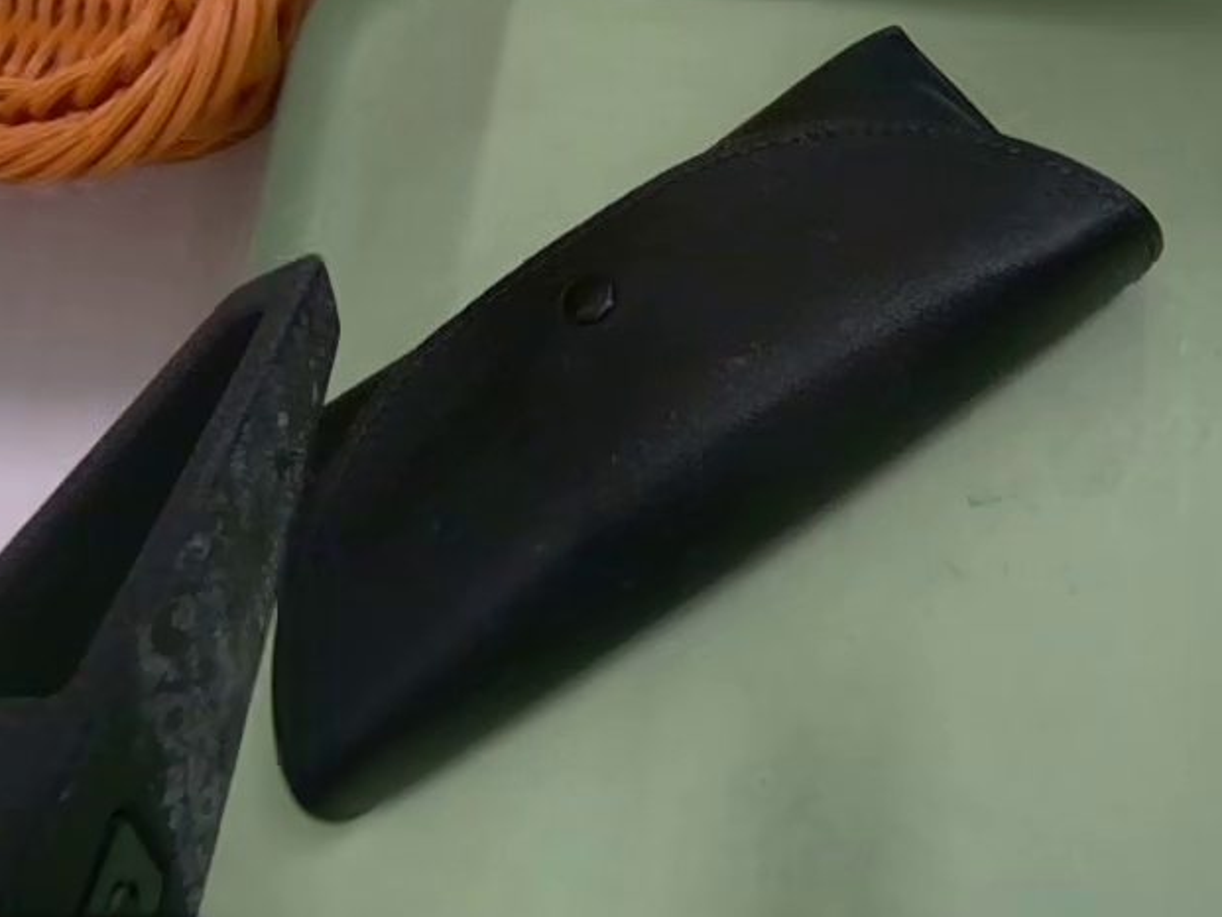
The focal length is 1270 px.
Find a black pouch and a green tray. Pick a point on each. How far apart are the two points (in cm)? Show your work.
Black pouch: at (766, 317), depth ≈ 21.7 cm
Green tray: at (1010, 766), depth ≈ 23.1 cm
Offset across the image ≈ 9.3 cm
Depth offset = 23.1 - 21.7 = 1.4 cm
Distance = √(offset across the image² + depth offset²) = √(9.3² + 1.4²) = 9.4 cm
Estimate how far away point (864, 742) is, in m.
0.235
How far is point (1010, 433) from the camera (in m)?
0.245
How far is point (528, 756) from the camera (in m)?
0.242
